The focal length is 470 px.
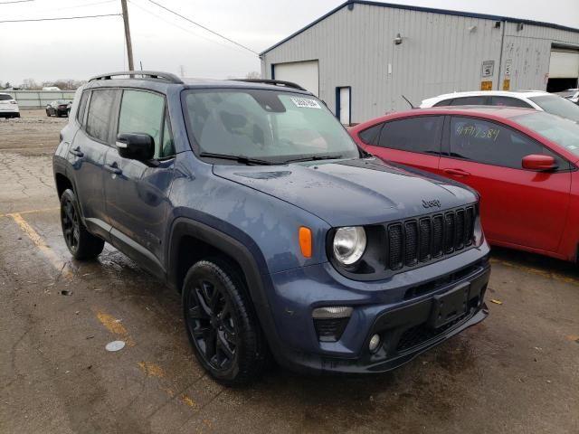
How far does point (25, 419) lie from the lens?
2.54 meters

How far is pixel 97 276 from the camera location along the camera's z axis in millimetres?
4625

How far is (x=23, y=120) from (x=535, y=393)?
118 ft

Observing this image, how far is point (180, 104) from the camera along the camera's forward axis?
3172 mm

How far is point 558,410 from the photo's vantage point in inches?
102

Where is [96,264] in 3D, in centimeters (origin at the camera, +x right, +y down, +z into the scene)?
(-206, 51, 497)

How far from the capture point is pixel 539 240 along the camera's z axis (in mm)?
4375

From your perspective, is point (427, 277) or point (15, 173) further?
point (15, 173)

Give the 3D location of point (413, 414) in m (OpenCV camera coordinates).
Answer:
(0.69, 1.09, 2.57)

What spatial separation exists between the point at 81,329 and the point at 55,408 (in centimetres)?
98

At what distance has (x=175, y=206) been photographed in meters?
2.92

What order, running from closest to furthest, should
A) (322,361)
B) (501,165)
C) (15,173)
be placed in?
(322,361), (501,165), (15,173)

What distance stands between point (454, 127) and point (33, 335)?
4.47 m

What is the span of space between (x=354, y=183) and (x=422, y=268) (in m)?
0.61

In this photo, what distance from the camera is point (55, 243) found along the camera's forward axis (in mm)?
5684

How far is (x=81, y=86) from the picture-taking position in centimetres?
494

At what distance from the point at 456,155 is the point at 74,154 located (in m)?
3.90

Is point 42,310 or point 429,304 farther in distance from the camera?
point 42,310

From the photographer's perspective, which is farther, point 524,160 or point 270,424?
point 524,160

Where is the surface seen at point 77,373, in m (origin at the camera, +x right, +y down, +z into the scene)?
(-1.35, 1.00, 2.97)

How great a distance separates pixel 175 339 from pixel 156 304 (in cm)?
69

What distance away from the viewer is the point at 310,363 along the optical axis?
2279 millimetres

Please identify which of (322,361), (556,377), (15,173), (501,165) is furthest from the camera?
(15,173)
